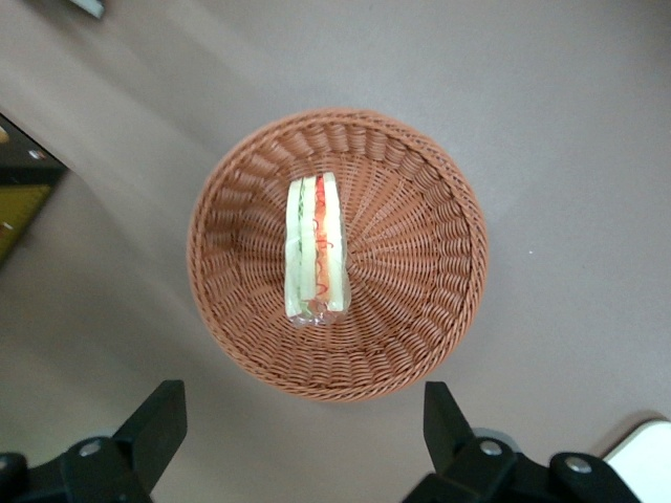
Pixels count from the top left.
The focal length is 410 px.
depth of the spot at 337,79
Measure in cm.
Roughly 41.5 centimeters.

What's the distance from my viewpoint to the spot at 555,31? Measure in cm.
Roughly 39.9 centimeters.

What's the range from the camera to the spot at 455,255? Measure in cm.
Roughly 41.5 centimeters.

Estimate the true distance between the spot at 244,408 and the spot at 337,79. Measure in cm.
Roughly 39.2 centimeters.

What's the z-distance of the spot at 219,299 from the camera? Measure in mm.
Roughly 425 millimeters.

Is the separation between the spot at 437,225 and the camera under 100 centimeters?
Yes.

